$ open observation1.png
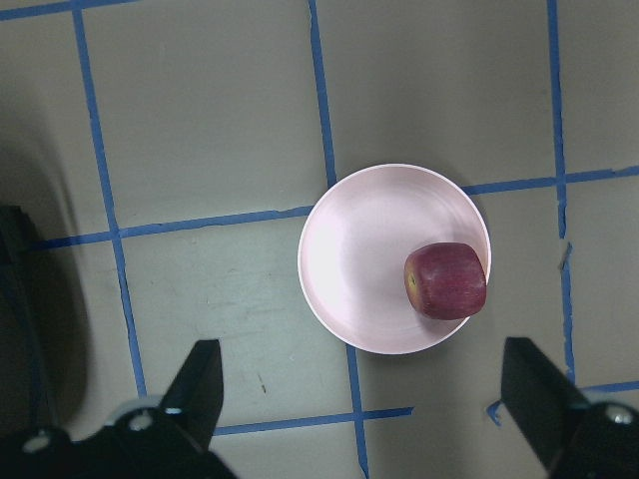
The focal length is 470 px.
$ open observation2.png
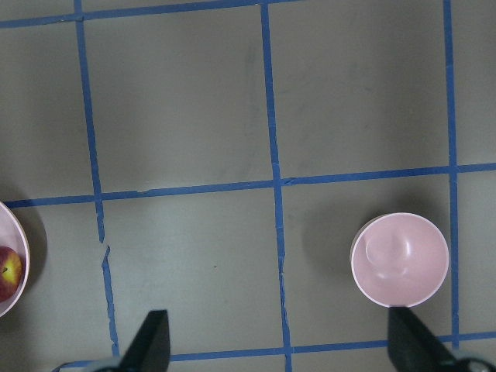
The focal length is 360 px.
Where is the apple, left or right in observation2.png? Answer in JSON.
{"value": "left"}
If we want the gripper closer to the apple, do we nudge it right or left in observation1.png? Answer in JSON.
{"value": "right"}
